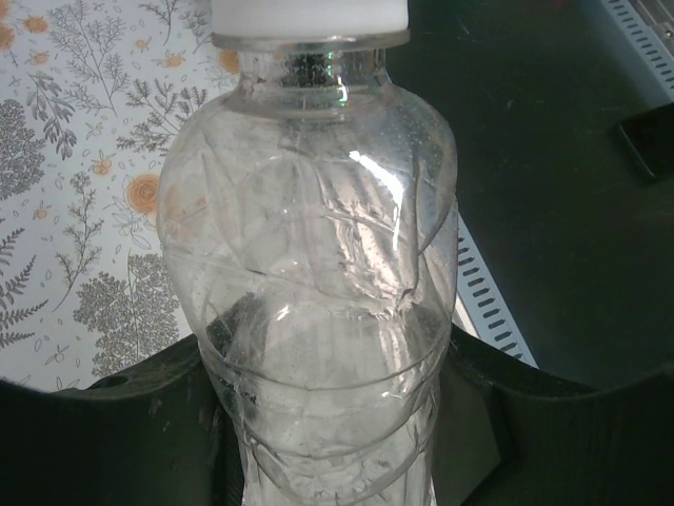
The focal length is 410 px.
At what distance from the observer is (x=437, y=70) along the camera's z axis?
1.570 feet

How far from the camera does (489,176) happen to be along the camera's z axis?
0.44 meters

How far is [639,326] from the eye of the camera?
1.334 feet

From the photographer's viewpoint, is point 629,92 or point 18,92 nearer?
point 18,92

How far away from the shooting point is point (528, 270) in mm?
411

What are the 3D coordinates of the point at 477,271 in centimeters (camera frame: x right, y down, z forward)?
(14.2, 1.7, 40.4)

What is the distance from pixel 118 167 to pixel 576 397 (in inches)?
16.96

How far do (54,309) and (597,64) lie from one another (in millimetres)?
658

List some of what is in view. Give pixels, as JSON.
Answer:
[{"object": "clear unlabelled bottle", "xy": [326, 295]}]

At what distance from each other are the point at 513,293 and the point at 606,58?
1.161 feet

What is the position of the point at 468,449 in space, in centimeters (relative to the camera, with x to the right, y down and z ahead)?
(2.6, 3.7, 7.7)

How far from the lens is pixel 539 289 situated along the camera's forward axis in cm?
40.6

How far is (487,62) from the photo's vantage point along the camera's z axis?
49.2cm

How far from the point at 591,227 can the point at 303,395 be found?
46.1cm

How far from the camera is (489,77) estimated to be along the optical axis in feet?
1.59

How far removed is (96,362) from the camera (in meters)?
0.34

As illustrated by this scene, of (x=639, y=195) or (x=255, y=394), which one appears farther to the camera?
(x=639, y=195)

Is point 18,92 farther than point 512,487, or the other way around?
point 18,92
